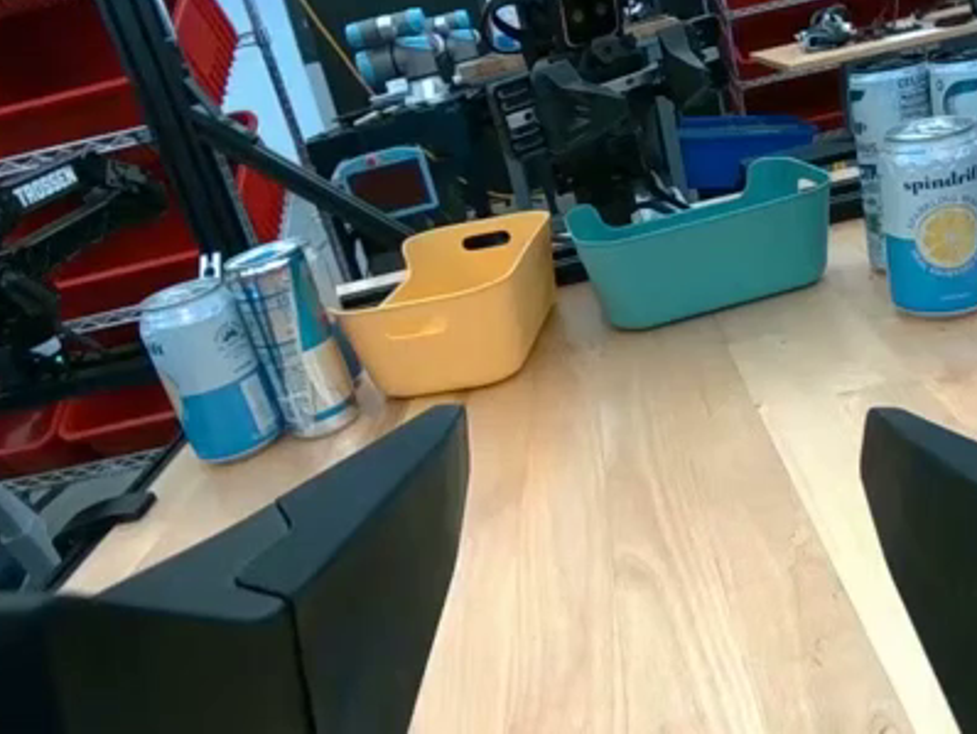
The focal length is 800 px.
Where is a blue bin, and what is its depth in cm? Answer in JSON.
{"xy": [725, 254], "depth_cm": 60.0}
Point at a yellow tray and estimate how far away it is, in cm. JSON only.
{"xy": [440, 342], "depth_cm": 56.5}
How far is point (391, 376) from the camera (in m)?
0.582
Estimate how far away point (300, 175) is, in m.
0.725
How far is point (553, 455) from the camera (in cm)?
47.6
